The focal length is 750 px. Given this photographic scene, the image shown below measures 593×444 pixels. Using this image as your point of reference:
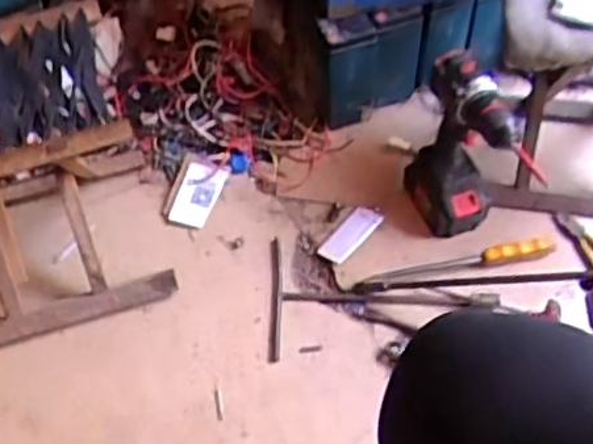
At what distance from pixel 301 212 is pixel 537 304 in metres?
0.35

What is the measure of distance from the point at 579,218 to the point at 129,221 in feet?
2.13

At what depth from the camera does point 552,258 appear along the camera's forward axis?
103.2 centimetres

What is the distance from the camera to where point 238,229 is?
3.553ft

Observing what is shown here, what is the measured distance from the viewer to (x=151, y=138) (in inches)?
46.63

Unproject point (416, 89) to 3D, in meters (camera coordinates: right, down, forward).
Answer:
(0.199, -0.220, 1.259)

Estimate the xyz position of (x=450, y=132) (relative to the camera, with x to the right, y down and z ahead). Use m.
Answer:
(0.210, -0.123, 1.036)

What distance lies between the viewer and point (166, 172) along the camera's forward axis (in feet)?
3.83

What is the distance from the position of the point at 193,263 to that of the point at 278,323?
155 millimetres

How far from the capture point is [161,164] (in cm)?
116.5

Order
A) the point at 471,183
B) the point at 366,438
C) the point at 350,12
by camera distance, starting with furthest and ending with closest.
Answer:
the point at 350,12 → the point at 471,183 → the point at 366,438

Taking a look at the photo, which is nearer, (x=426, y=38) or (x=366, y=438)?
(x=366, y=438)

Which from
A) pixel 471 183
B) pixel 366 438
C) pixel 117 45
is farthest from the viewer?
pixel 117 45

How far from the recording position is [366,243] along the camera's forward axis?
1056 millimetres

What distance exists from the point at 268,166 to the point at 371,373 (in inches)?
14.99

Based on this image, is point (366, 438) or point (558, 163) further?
point (558, 163)

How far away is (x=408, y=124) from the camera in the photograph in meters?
1.23

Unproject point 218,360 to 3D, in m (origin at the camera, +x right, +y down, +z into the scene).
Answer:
(-0.097, 0.174, 0.938)

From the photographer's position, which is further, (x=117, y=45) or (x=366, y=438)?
(x=117, y=45)

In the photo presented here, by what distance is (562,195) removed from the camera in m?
1.12

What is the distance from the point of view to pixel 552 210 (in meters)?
1.11

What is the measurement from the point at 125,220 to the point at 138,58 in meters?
0.36

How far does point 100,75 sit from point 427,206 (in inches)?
23.48
